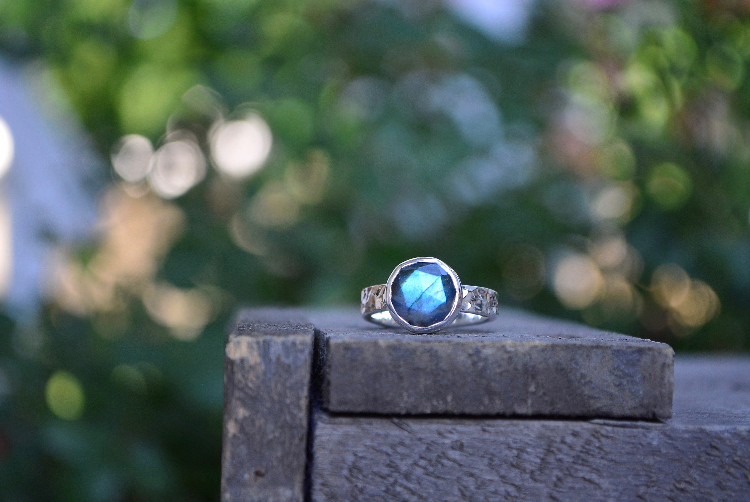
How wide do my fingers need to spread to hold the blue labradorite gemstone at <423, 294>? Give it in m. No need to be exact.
0.01 m
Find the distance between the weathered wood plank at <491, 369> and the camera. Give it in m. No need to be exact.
0.12 m
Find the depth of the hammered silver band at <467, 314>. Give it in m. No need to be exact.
0.16 m
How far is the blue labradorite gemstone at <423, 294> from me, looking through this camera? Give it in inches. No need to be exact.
5 in
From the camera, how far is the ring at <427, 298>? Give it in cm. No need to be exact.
14 cm
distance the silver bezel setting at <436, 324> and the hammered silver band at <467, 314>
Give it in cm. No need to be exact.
2 cm
